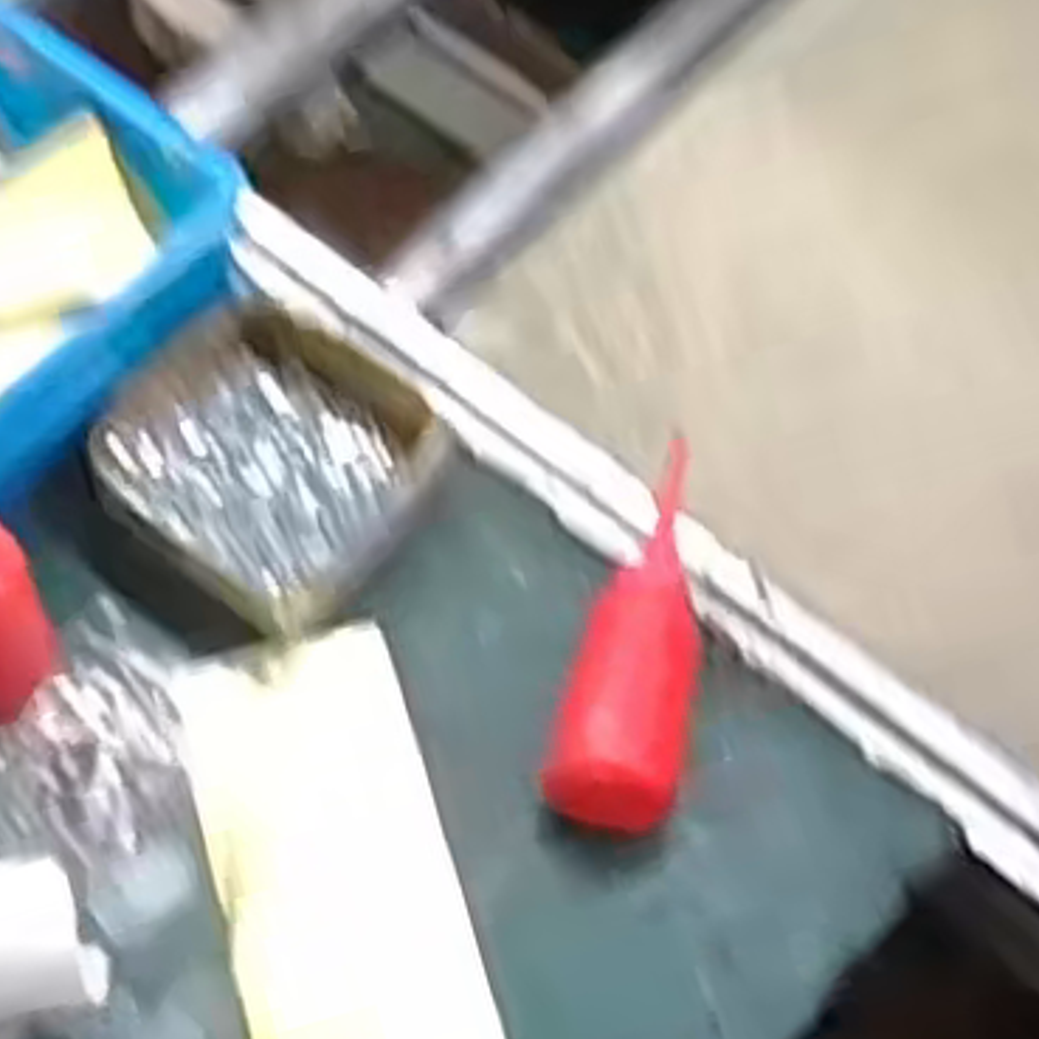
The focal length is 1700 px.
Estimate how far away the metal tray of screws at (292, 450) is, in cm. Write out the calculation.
Opposite edges: (143, 366), (385, 563)
True span ≈ 12.7 cm
Apparent span = √((385 - 143)² + (563 - 366)²) = 312 px
Depth = focal length · true span / apparent span = 1700 · 12.7 / 312 = 69.2 cm
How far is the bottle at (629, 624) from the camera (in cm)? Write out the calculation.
Opposite edges: (684, 439), (585, 833)
True span ≈ 16.0 cm
Apparent span = √((684 - 585)² + (833 - 439)²) = 406 px
Depth = focal length · true span / apparent span = 1700 · 16.0 / 406 = 67.0 cm
